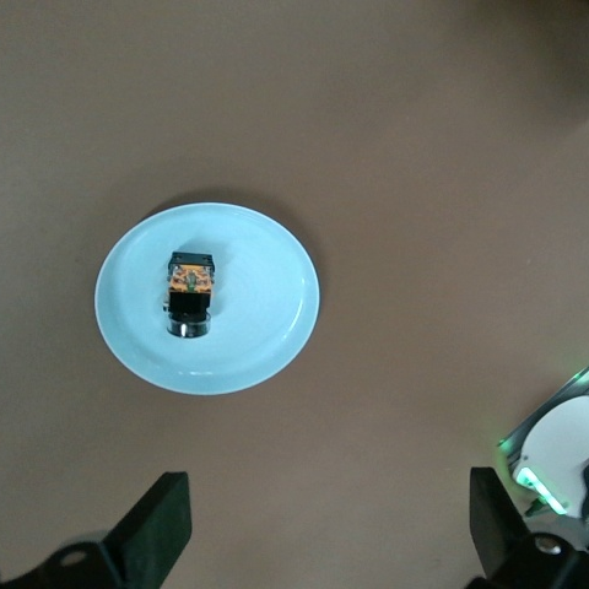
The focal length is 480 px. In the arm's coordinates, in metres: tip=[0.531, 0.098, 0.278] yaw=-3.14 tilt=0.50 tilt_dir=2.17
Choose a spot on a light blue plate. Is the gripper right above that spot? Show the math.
Light blue plate: pixel (265, 300)
Spot straight below the gripper: (250, 224)
Error right in the image ≈ 0.005 m
Error up in the image ≈ -0.075 m
Image right, in the arm's axes = (cos(yaw), sin(yaw)) = (cos(-3.14), sin(-3.14)) = (-1.000, -0.002)
Image up, in the arm's axes = (-sin(yaw), cos(yaw)) = (0.002, -1.000)
Move = error right × image right + error up × image up = 0.005 × (-1.000, -0.002) + (-0.075) × (0.002, -1.000) = (-0.005, 0.075) m
Goal = tip + move = (0.531, 0.098) + (-0.005, 0.075) = (0.526, 0.173) m
Length of the move = √((-0.005)² + 0.075²) = 0.075 m
Lined up (within 0.02 m)? 0.075 ≥ 0.02, so no
